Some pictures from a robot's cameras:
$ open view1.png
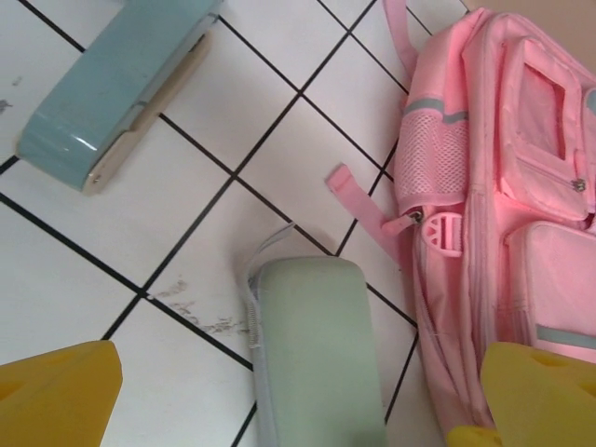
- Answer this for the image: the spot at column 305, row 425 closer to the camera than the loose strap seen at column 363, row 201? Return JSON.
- {"answer": true}
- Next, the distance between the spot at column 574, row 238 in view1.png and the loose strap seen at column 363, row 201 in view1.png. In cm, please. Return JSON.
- {"answer_cm": 18.0}
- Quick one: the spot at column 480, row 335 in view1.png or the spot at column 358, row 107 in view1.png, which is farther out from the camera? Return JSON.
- {"answer": "spot at column 358, row 107 in view1.png"}
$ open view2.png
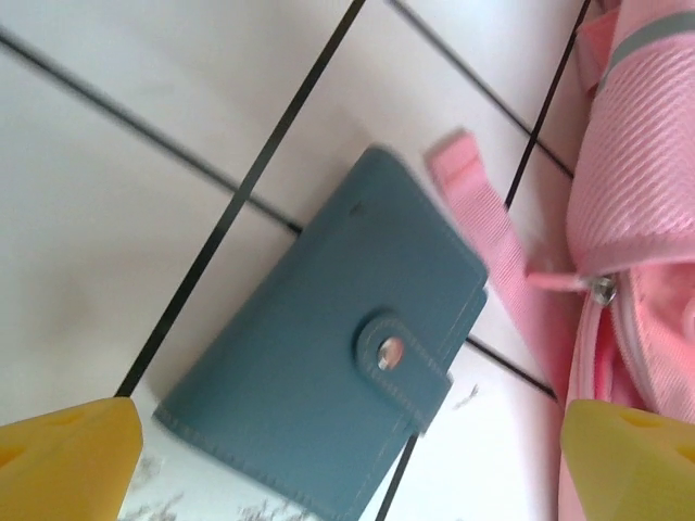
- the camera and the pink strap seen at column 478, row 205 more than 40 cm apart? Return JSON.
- {"answer": false}
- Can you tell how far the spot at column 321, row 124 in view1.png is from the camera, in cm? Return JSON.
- {"answer_cm": 31.0}
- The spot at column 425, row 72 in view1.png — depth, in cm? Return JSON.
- {"answer_cm": 31.3}
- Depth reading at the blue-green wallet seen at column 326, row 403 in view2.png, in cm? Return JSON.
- {"answer_cm": 13.0}
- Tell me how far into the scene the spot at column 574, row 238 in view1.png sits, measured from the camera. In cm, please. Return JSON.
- {"answer_cm": 30.7}
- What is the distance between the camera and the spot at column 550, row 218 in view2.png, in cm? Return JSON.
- {"answer_cm": 20.2}
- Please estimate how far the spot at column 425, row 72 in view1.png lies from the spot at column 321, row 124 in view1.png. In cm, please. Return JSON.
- {"answer_cm": 10.0}
